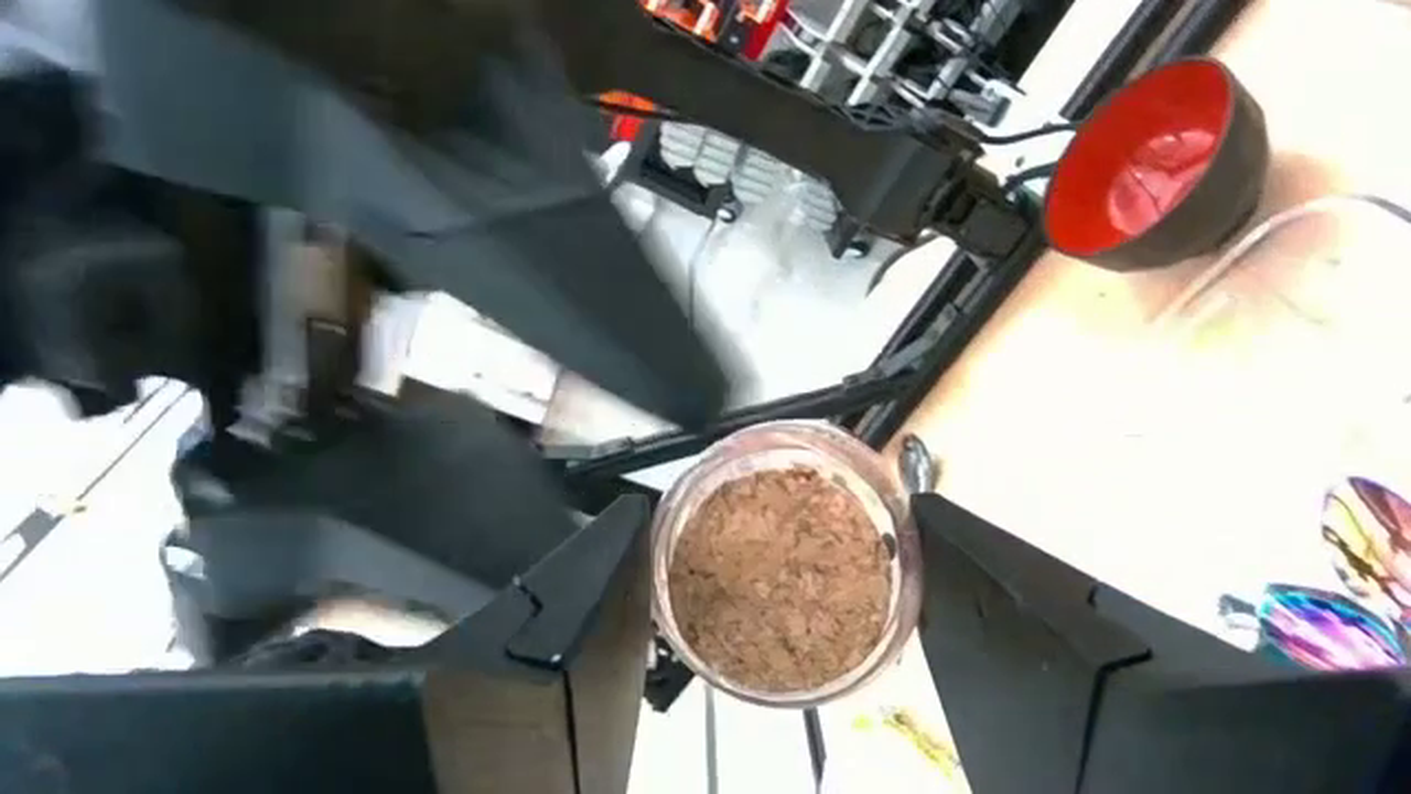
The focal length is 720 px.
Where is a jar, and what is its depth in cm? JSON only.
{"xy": [777, 444], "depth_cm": 9.8}
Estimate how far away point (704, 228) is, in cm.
434.6
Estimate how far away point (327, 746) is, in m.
0.04
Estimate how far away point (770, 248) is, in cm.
363.7
